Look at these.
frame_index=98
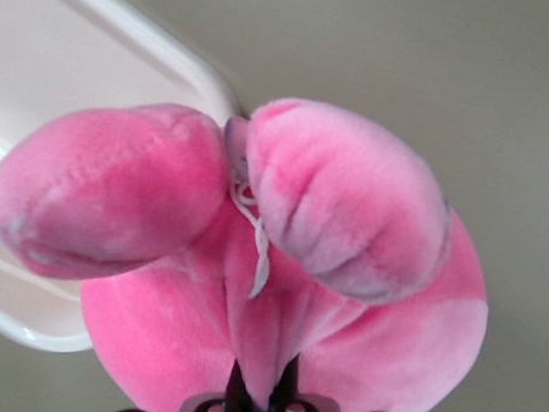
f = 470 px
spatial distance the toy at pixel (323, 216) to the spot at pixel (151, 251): 0.055 m
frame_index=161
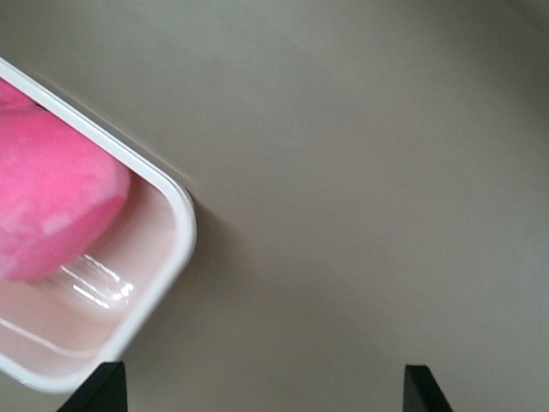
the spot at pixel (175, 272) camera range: 0.452 m
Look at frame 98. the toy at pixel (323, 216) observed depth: 0.139 m
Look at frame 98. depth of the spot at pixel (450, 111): 0.404 m
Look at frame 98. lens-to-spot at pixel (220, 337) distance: 0.153 m
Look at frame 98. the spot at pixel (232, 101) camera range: 0.413 m
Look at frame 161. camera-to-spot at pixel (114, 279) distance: 0.557 m
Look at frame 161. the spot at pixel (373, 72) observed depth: 0.548 m
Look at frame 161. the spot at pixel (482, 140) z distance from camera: 0.551 m
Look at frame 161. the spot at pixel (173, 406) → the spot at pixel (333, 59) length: 0.468 m
